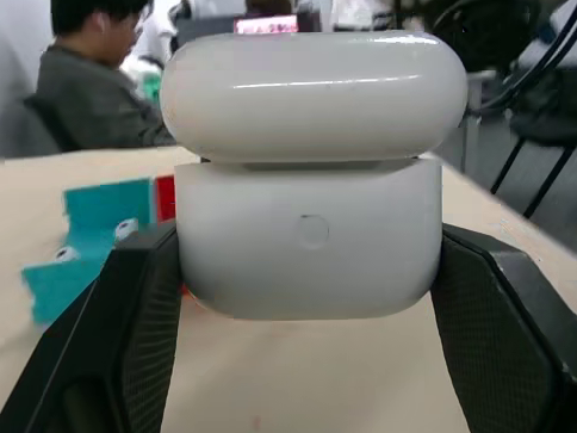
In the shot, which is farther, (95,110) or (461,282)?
(95,110)

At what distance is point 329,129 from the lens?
77 millimetres

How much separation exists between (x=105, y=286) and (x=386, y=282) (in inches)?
1.86

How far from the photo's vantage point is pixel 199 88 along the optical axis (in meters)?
0.08

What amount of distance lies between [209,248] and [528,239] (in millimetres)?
314

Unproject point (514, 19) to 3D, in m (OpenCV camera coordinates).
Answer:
(0.150, -0.132, 0.313)

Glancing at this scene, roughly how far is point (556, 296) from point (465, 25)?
303 mm

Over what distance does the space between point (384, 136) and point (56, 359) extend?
5.9 cm

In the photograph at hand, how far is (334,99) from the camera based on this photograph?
7.6cm

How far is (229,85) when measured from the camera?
0.248 ft

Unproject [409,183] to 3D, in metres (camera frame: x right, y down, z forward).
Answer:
(0.021, -0.006, 0.084)

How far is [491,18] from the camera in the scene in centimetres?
31.5

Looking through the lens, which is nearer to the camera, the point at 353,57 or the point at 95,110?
the point at 353,57

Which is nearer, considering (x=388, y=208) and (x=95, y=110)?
(x=388, y=208)

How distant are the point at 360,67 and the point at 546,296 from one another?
0.04 meters

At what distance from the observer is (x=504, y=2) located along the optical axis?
308 mm

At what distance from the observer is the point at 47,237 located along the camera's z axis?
34.9 centimetres

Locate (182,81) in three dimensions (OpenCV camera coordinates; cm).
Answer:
(-1.8, -2.3, 7.7)

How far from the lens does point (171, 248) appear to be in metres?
0.08

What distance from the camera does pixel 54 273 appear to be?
251 mm

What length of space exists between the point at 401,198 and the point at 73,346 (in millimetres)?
57
